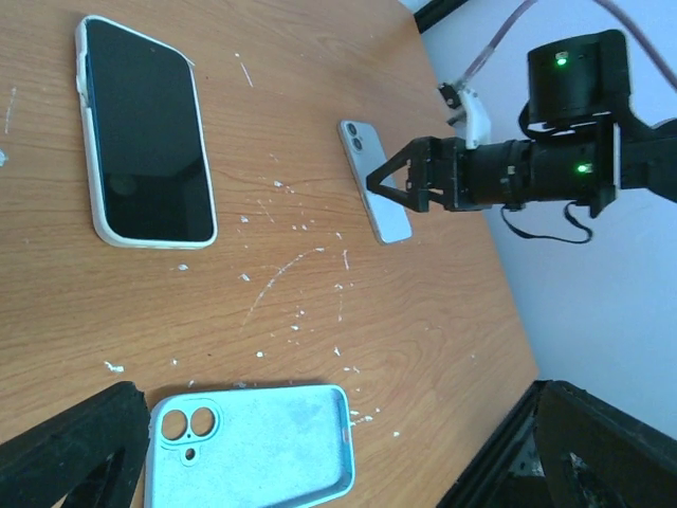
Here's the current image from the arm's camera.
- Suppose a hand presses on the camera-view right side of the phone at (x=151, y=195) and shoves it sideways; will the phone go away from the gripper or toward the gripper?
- away from the gripper
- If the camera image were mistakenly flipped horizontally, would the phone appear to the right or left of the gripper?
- right
